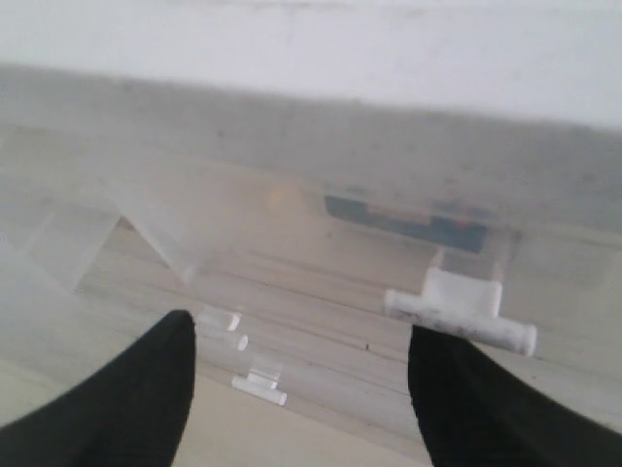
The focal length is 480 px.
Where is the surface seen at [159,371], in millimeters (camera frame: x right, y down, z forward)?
(-27, 29, 88)

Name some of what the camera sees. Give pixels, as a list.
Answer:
- bottle (402,218)

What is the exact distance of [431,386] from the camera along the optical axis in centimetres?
10.3

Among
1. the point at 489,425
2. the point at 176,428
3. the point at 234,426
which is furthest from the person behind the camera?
the point at 234,426

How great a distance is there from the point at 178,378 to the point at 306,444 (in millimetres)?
191

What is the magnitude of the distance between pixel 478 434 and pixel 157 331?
6.3 cm

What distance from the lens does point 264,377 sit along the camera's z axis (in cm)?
27.7

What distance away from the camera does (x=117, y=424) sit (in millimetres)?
70

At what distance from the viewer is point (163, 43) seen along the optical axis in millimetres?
79

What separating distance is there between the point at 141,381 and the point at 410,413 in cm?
20.2

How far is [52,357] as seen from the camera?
0.324 metres

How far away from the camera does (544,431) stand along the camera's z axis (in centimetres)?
6.9

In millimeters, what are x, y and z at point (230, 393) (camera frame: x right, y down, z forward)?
(-46, 107, 287)

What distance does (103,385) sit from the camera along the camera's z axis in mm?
80

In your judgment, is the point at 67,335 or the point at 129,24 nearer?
the point at 129,24

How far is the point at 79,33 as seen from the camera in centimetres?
8.5

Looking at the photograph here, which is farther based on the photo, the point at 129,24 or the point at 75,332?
the point at 75,332
